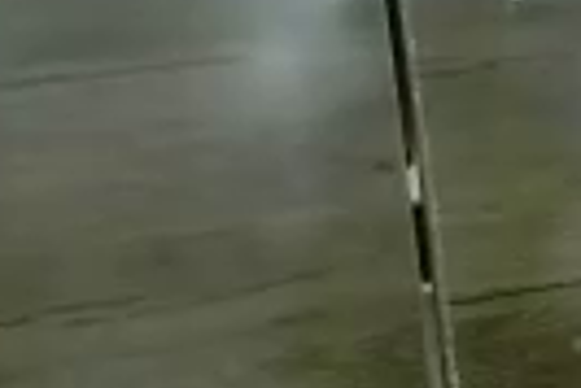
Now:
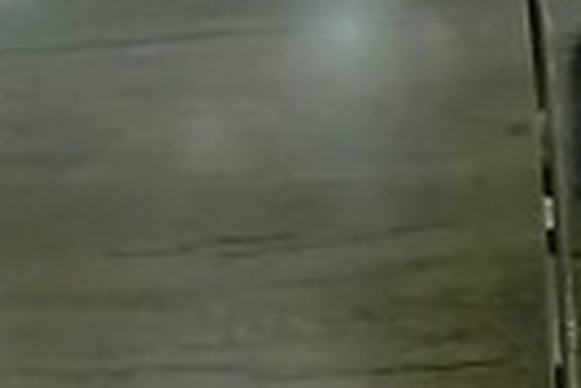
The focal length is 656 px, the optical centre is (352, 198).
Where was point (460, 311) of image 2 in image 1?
[333, 371]
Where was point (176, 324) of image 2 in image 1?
out of view
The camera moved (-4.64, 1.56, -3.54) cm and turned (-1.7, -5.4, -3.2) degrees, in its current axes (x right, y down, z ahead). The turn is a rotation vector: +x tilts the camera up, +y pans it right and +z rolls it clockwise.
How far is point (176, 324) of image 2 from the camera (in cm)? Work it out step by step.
Match in image 1: out of view, so can't triangulate
Estimated depth ≈ 38.0 cm
